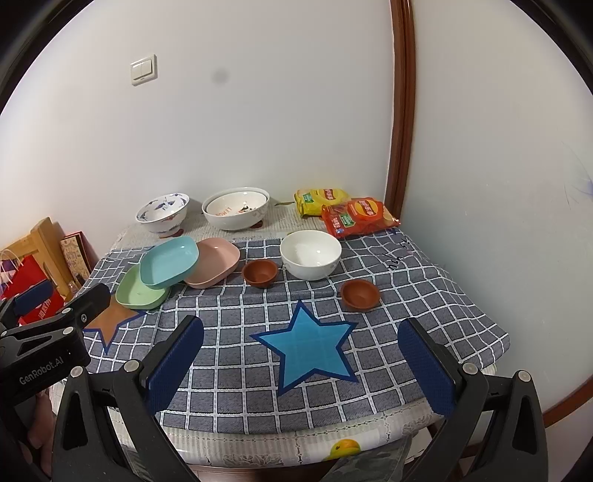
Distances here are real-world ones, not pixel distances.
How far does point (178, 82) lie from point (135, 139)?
0.23 meters

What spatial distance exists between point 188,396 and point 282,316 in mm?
212

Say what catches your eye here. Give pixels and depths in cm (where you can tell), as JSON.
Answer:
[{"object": "white bowl", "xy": [311, 254], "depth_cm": 49.1}, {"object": "blue square plate", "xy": [170, 261], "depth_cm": 45.4}, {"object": "blue-patterned bowl", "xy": [162, 213]}, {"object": "checked cloth", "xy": [240, 314], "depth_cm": 38.6}, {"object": "pink plate", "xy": [217, 261], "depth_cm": 49.9}, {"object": "green plate", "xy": [141, 291], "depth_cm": 41.7}]

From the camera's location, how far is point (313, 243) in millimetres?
497

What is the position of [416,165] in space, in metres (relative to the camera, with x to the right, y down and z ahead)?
(0.375, -0.284, 0.642)

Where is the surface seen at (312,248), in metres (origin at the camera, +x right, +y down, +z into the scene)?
(0.025, -0.008, 0.494)

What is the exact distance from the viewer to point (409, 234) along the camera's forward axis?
749mm

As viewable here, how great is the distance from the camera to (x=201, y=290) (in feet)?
1.40

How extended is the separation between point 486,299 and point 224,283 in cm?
61.9

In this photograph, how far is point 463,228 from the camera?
0.49 metres

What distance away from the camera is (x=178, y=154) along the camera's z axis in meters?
0.60

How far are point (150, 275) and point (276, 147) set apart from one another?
506 millimetres

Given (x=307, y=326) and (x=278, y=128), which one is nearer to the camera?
(x=307, y=326)

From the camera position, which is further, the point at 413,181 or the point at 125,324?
the point at 413,181

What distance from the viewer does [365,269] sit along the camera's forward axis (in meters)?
0.47

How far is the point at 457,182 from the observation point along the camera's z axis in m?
0.48

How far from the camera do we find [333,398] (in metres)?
0.27

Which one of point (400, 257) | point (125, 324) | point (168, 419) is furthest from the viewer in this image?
point (400, 257)
